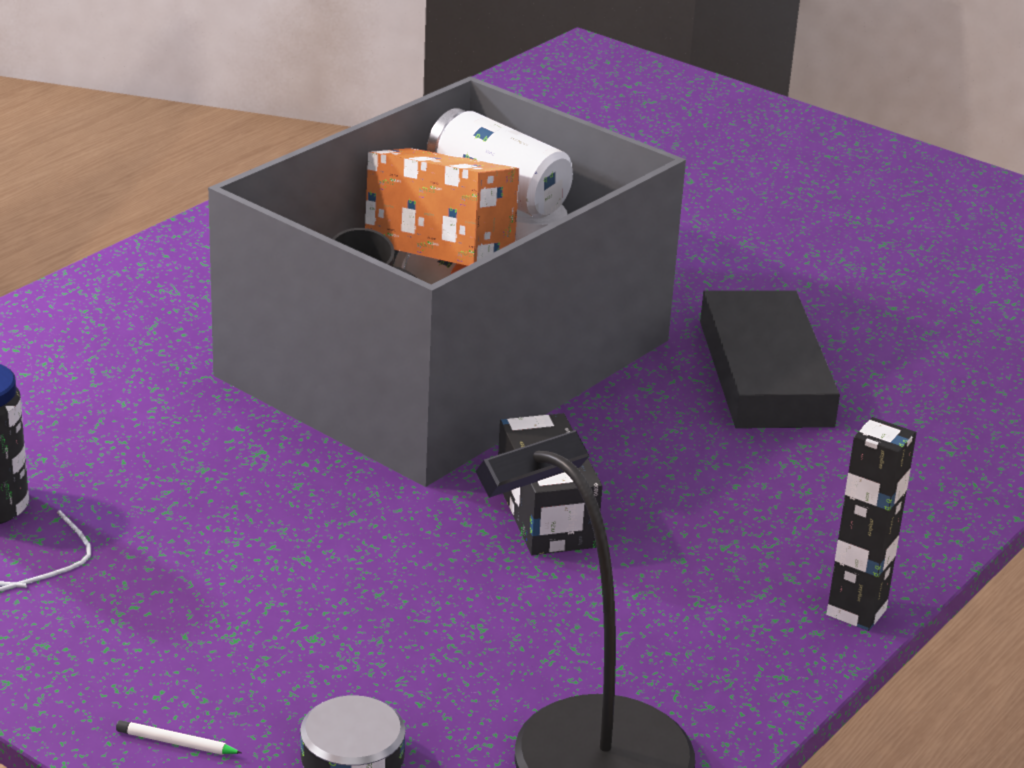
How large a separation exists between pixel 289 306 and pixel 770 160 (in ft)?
2.88

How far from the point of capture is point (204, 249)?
8.307 feet

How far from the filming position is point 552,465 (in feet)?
5.78

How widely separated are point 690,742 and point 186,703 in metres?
0.42

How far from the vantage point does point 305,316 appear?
7.074ft

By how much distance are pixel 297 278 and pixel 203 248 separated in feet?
1.39

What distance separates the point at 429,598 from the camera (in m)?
1.98

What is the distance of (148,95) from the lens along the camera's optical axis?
498.2 centimetres

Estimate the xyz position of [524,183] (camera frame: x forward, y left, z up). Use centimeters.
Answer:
(229.0, -1.3, 21.1)

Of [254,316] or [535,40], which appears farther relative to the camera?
[535,40]

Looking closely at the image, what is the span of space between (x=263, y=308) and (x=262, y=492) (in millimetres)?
199

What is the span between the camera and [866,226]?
2.66 meters

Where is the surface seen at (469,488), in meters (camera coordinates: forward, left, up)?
(2.137, 0.042, -0.102)

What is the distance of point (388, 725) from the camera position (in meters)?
1.77

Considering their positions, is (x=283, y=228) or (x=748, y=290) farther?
(x=748, y=290)

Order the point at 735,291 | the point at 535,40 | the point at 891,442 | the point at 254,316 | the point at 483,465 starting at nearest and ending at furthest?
the point at 483,465 < the point at 891,442 < the point at 254,316 < the point at 735,291 < the point at 535,40

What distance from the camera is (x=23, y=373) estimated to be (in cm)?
228.0
